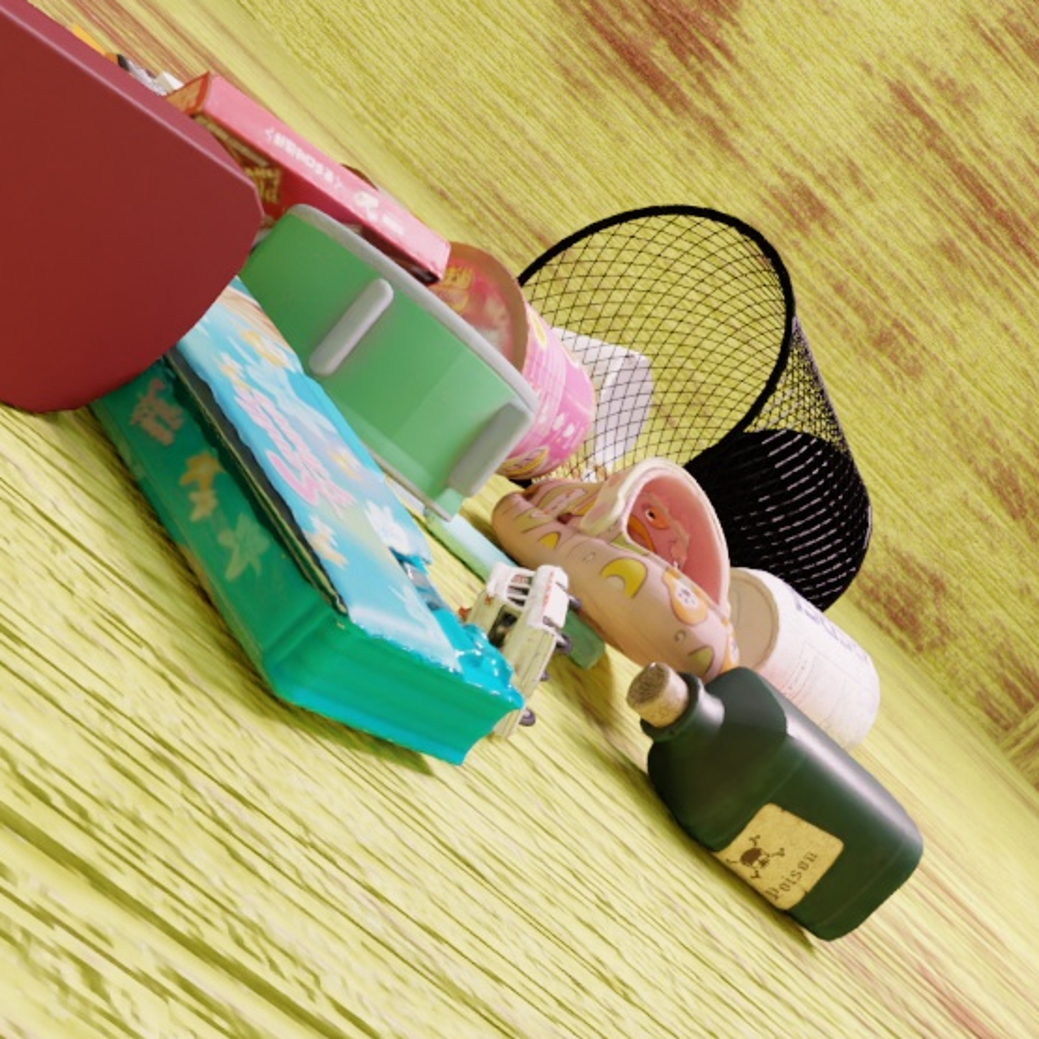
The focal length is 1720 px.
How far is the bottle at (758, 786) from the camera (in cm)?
66.1
